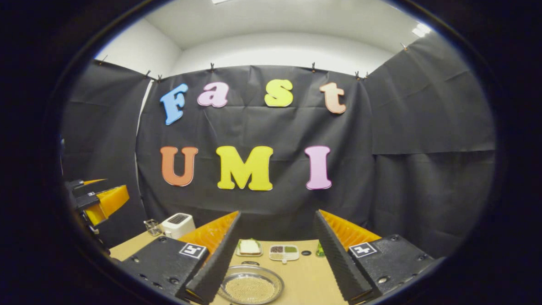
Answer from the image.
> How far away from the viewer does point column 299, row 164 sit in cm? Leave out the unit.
90.9
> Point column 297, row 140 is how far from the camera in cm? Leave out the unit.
91.9
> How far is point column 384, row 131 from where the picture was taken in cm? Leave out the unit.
75.0
